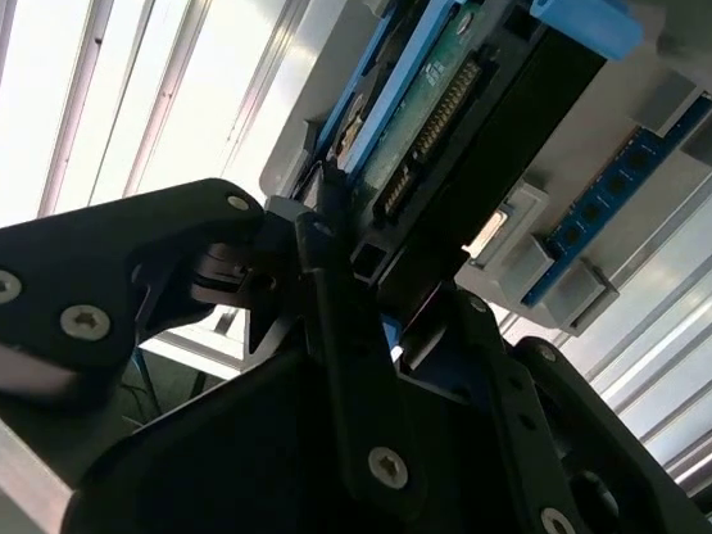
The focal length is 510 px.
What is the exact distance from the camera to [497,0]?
0.102m

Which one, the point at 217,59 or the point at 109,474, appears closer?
the point at 109,474

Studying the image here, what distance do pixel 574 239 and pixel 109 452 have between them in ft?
0.843

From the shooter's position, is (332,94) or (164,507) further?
(332,94)

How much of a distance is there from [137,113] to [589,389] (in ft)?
0.785

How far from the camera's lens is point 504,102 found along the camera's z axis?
0.095 meters

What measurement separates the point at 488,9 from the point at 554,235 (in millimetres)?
199

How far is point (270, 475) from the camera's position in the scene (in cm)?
6.6

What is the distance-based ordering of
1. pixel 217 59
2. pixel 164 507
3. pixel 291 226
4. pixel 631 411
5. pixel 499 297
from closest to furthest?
pixel 164 507, pixel 291 226, pixel 217 59, pixel 499 297, pixel 631 411

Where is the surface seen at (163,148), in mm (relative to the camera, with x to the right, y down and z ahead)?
(-102, -63, 264)

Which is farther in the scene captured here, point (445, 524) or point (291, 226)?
point (291, 226)

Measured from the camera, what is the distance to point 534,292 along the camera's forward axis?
282 mm

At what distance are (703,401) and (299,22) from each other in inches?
14.78

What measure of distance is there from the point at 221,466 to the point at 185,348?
292mm

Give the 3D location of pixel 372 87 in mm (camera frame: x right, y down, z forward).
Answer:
(6, -65, 182)

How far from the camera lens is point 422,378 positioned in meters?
0.121

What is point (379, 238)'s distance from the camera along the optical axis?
0.113 m

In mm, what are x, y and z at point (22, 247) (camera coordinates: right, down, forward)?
(-48, -3, 71)

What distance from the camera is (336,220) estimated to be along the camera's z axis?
0.127 meters

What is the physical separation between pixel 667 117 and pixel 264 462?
0.810ft

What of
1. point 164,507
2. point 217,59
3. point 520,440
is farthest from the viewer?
point 217,59

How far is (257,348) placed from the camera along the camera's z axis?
0.350 feet

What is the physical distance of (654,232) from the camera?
29.8 cm
